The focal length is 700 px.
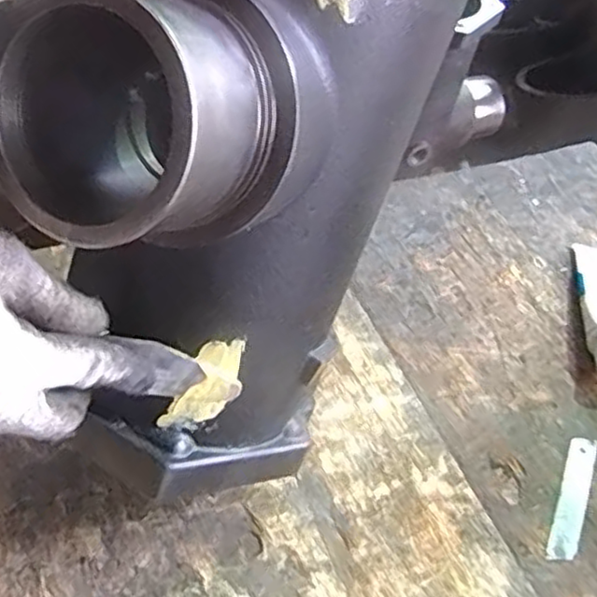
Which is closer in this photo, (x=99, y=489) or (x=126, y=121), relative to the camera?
(x=126, y=121)

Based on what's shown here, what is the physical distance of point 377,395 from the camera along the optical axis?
552mm

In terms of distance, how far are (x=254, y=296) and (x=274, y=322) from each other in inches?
0.85

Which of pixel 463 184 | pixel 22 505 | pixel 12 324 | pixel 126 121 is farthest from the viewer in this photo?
pixel 463 184

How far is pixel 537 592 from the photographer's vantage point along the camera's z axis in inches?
18.70

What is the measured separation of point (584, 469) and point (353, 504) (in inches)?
6.77

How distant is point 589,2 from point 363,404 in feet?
2.630

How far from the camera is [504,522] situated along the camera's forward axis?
0.501m

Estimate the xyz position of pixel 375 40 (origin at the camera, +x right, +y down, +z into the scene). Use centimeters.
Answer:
(3.5, -11.9, 31.6)

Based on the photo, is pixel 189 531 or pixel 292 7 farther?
pixel 189 531

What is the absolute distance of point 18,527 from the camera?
1.470ft

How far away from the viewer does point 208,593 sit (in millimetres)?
444

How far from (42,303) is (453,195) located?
0.503 meters

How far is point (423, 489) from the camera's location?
1.671ft

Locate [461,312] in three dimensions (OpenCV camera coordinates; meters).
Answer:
(0.138, 0.010, 0.616)

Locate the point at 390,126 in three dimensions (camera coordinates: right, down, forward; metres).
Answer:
(0.046, -0.087, 0.352)

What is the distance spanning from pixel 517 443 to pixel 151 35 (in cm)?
42.4

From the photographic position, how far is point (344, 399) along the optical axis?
546mm

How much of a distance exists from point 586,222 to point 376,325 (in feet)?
0.866

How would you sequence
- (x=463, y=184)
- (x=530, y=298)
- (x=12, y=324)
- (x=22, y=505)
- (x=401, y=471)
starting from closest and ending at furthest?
1. (x=12, y=324)
2. (x=22, y=505)
3. (x=401, y=471)
4. (x=530, y=298)
5. (x=463, y=184)

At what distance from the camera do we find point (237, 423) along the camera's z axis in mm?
399

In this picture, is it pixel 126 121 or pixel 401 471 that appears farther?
pixel 401 471

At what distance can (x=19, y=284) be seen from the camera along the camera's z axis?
296 mm
